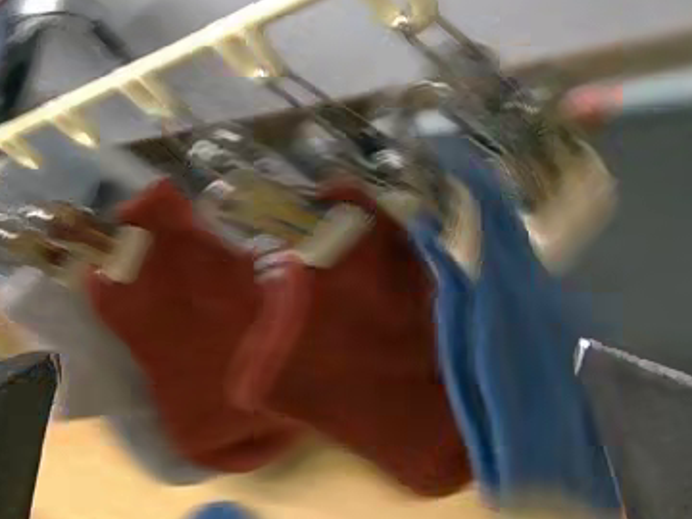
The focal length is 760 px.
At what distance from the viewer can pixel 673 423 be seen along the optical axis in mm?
88

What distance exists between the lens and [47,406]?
0.096 meters

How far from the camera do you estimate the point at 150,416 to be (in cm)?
33.5

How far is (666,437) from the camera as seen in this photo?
0.090 m

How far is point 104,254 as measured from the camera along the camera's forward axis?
0.991 feet

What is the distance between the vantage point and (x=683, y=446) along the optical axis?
8.6 cm

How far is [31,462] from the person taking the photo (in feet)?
0.294

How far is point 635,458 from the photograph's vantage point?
9.8 centimetres
